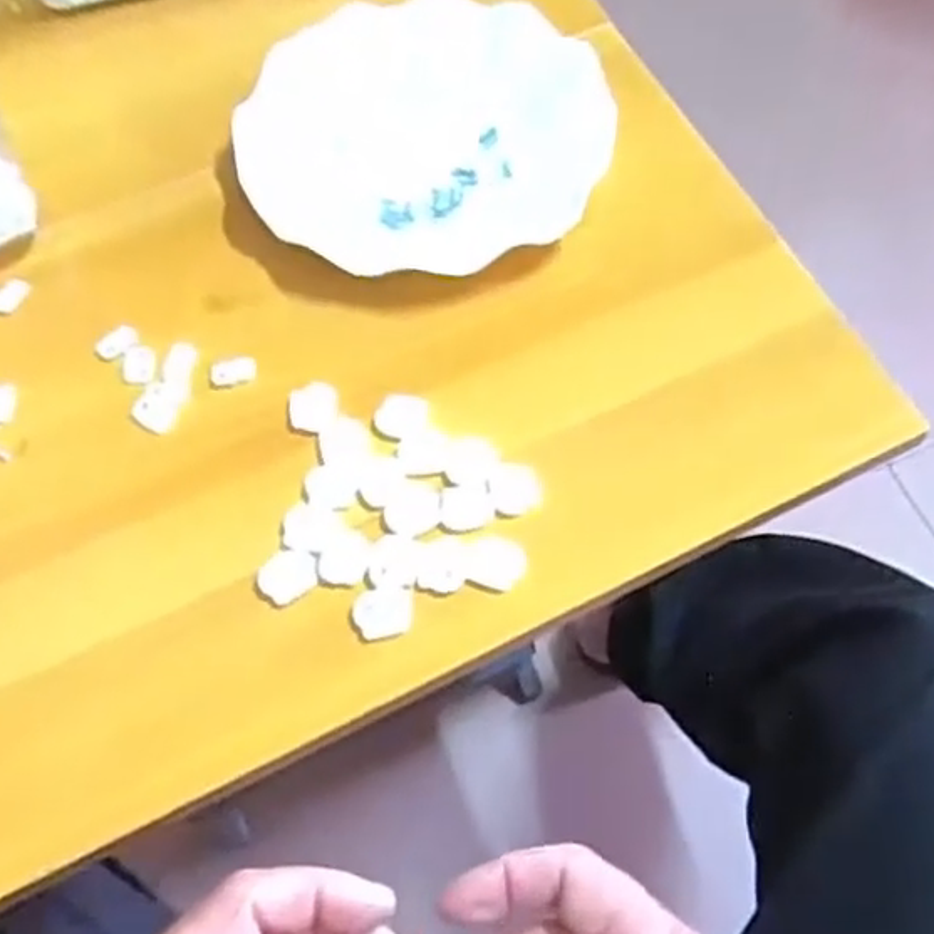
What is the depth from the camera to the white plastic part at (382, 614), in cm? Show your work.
Edges: (350, 614), (413, 614)
Physical size across the view: about 2.5 cm
Size in the image = 413 - 350 = 63 px
Focal length: about 1040 px
Distance from the camera = focal length * physical size / size in the image = 1040 * 2.5 / 63 = 41.3 cm
